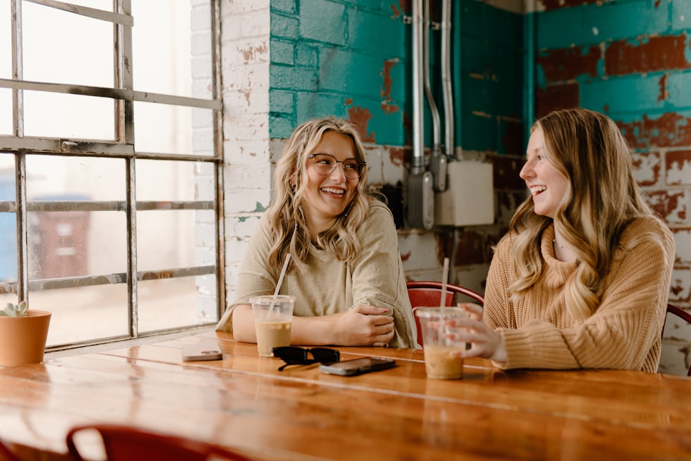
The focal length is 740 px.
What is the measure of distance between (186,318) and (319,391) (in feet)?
4.36

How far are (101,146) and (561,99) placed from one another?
2.17 meters

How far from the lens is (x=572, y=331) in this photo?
163cm

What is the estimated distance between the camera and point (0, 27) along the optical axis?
211cm

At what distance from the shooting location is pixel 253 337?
78.2 inches

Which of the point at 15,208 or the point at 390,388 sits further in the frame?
the point at 15,208

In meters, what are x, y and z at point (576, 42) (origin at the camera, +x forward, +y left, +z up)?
(3.42, -1.07, 0.87)

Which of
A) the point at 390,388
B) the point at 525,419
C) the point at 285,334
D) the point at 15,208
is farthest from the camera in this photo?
the point at 15,208

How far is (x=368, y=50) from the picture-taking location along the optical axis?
2900 mm

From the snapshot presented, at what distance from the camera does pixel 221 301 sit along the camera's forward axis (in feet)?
8.87

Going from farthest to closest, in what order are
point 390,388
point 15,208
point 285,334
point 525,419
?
point 15,208 > point 285,334 > point 390,388 > point 525,419

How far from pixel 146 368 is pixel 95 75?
1108mm

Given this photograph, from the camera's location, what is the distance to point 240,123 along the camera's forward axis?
2.63 meters

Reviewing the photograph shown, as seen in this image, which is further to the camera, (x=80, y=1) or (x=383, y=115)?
(x=383, y=115)

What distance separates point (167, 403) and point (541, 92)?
8.94 feet

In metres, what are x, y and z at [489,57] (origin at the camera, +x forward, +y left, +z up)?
(3.47, -0.68, 0.82)

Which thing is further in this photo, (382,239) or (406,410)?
(382,239)

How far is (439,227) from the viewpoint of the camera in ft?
10.6

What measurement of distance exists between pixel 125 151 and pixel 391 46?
1.19 meters

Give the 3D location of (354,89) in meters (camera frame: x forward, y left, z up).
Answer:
(2.85, -0.04, 0.54)

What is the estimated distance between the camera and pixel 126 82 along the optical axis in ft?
7.87

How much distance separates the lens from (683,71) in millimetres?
3123

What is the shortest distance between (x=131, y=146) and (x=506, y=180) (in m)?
1.90
